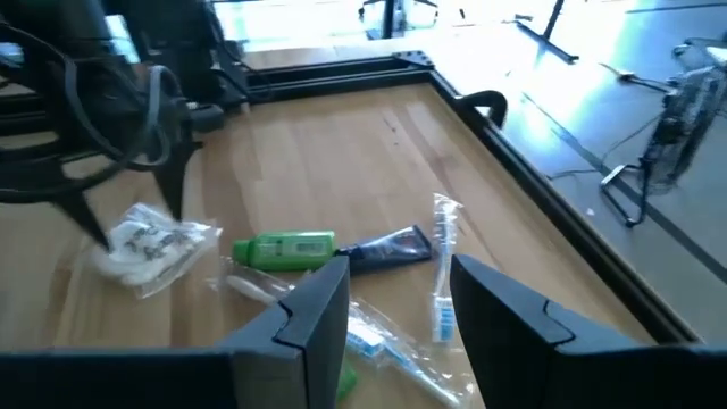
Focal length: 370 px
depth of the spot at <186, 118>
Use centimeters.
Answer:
The depth is 26.8 cm.
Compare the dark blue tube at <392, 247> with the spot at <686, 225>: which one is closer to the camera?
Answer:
The dark blue tube at <392, 247> is nearer.
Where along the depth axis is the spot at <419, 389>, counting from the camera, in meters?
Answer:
Looks like 0.286 m.
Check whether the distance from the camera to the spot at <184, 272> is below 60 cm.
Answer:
Yes
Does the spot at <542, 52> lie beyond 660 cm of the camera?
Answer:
No
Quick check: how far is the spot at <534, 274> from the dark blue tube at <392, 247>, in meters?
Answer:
It's about 0.146 m.
